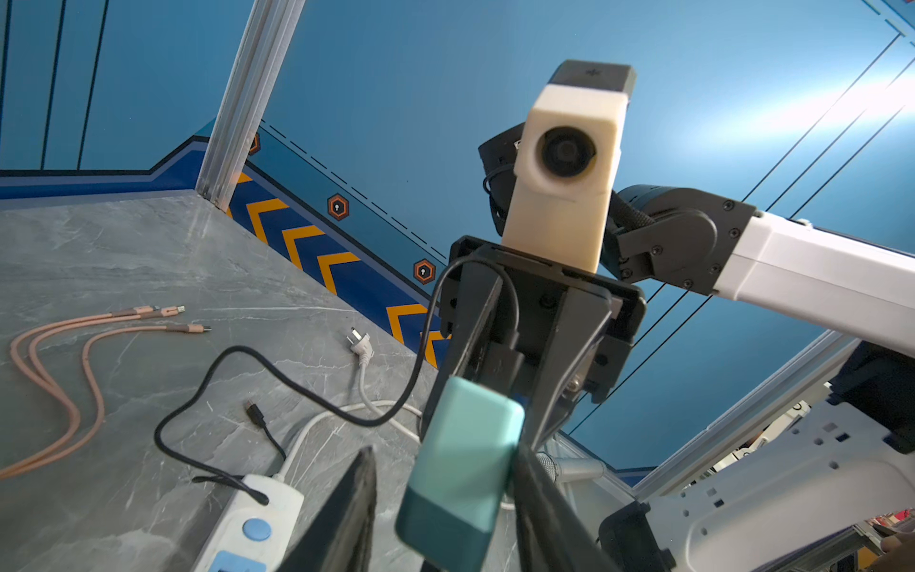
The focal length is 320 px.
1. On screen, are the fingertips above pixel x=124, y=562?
yes
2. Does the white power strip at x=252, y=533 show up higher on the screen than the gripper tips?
no
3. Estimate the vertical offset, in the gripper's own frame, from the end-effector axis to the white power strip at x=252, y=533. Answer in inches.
6.8 down
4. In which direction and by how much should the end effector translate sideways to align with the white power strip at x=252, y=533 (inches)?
5.6 left
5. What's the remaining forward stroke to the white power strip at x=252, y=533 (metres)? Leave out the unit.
0.069
